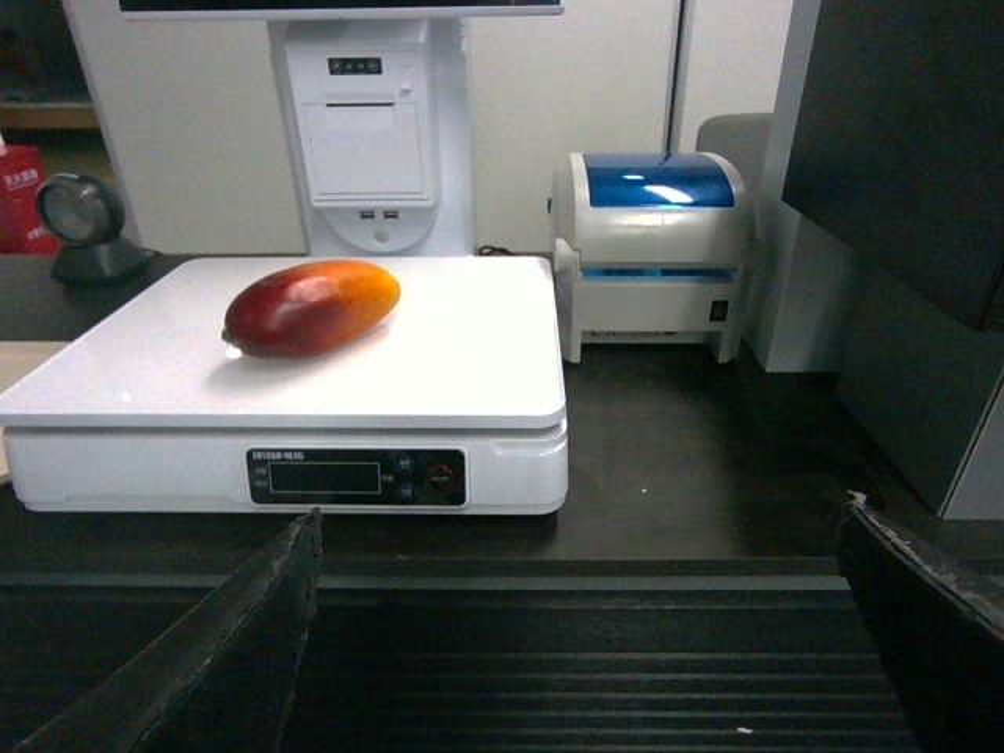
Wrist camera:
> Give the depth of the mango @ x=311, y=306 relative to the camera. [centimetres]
~40.0 cm.
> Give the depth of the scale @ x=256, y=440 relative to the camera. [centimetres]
~37.6 cm.
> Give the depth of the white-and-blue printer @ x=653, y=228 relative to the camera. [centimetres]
~54.9 cm.
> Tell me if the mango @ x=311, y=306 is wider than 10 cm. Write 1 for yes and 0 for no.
0
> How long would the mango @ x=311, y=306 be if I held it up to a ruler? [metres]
~0.121 m.
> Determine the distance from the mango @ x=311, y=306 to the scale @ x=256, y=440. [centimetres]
~9.0 cm.
